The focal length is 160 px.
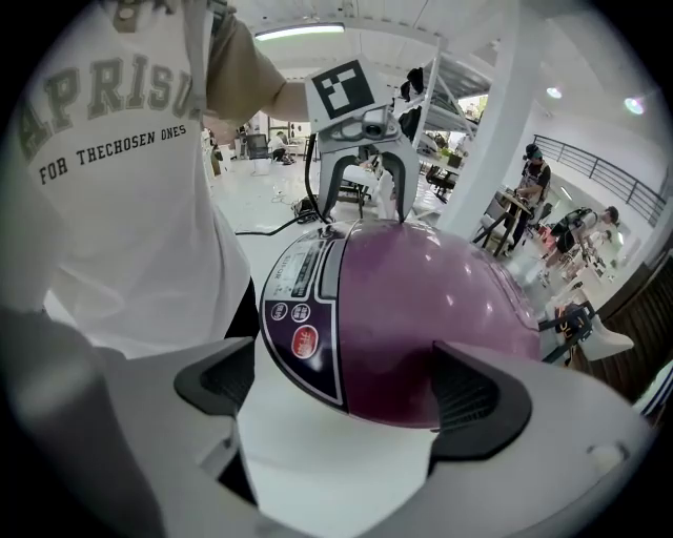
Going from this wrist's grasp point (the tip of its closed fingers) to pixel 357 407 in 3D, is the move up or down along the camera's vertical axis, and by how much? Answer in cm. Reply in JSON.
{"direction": "down", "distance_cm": 3.8}

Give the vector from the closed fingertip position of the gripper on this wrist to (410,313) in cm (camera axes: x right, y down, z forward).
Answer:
(5.7, -1.7, 0.2)

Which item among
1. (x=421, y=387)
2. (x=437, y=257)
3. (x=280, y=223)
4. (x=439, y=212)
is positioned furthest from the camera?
(x=280, y=223)

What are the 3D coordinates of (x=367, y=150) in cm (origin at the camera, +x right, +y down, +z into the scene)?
(3.5, -15.8, 18.8)

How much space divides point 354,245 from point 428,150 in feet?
6.334

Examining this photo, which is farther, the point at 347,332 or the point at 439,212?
the point at 439,212

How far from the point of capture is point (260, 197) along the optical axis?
2480mm

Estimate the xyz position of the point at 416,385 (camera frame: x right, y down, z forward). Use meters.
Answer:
(0.053, 0.086, 0.090)

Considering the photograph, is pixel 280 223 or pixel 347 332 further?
pixel 280 223

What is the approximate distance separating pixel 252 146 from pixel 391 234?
4472mm

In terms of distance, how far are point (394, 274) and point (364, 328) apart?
5.4cm

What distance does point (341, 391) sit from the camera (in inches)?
3.28

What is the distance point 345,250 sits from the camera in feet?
0.534

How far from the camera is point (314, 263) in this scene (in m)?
0.157

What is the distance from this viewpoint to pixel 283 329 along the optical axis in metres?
0.114

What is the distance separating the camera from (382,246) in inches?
6.26

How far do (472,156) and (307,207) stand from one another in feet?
6.428

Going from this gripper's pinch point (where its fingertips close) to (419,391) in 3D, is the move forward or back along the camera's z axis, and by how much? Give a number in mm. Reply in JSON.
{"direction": "back", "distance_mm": 21}

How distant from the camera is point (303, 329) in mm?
111

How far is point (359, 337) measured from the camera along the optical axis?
101 millimetres

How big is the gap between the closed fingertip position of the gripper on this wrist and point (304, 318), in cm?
2.7

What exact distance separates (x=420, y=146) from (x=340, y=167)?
1.811 metres

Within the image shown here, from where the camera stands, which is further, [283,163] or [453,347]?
[283,163]

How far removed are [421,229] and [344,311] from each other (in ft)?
0.501

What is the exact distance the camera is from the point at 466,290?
4.77 inches

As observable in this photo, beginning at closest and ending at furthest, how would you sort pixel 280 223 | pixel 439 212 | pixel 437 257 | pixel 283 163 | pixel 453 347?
pixel 453 347 < pixel 437 257 < pixel 439 212 < pixel 280 223 < pixel 283 163

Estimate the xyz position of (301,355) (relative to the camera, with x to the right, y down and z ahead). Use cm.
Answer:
(-2.8, 6.3, 9.9)
